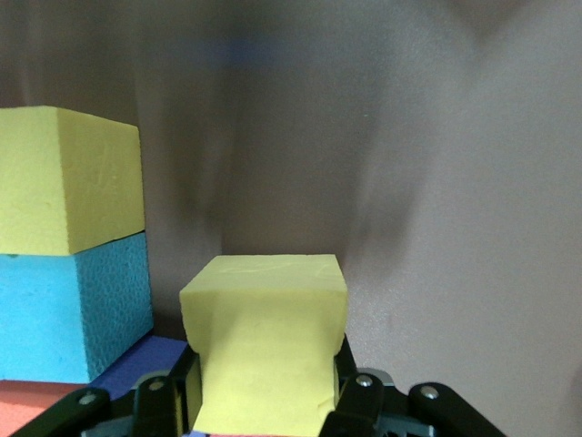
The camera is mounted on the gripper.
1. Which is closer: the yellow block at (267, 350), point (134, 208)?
The yellow block at (267, 350)
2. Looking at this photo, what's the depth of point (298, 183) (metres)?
0.190 meters
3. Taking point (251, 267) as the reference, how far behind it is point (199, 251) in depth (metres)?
0.040 meters
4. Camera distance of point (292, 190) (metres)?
0.190 meters
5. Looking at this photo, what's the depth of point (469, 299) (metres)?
0.190 meters
